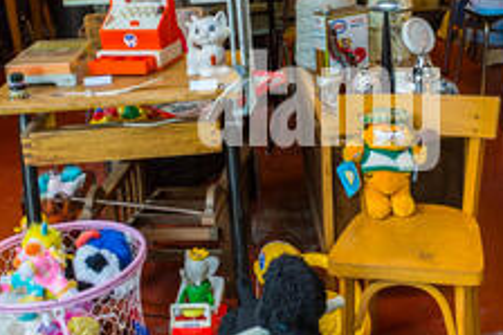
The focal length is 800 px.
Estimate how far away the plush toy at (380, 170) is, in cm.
233.4
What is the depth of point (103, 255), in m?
2.31
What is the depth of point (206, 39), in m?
2.59
